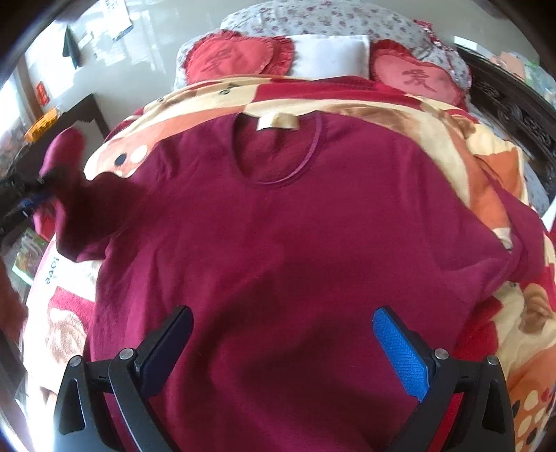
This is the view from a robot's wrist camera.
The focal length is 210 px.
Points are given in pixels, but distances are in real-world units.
how far the spot at <327, 345> from the spot at <205, 198>
They're about 7.2 inches apart.
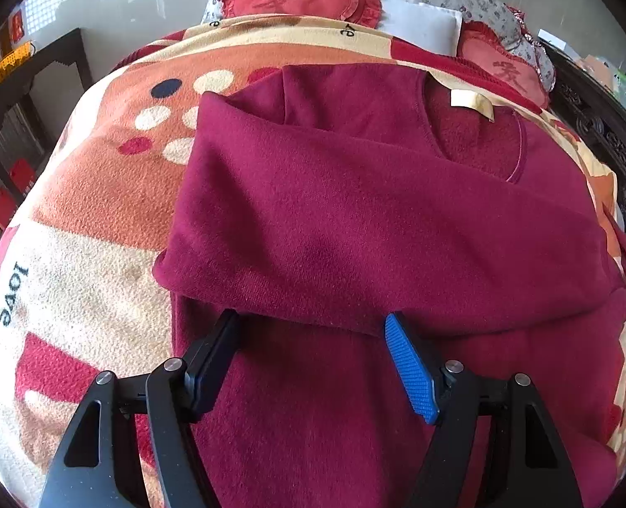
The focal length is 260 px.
how far the spot at <247, 372> from the spot at <325, 447>
They're about 1.9 inches apart.
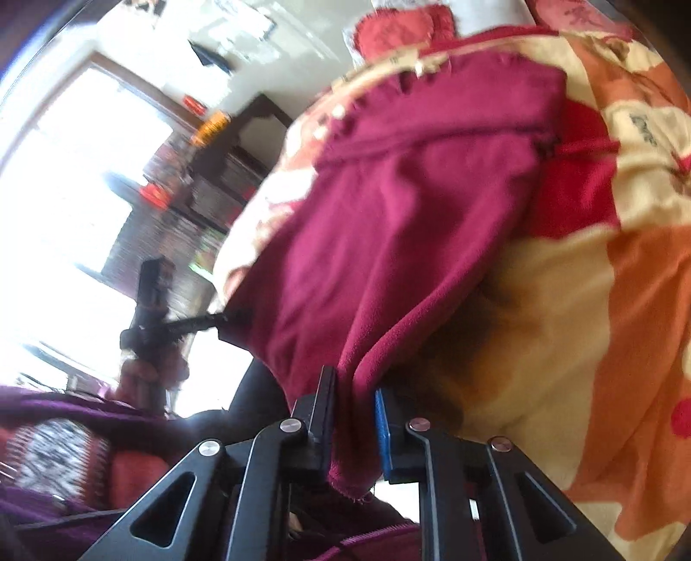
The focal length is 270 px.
how far the spot at <283, 139> from the spot at <425, 318>
They're about 89.0 inches apart.
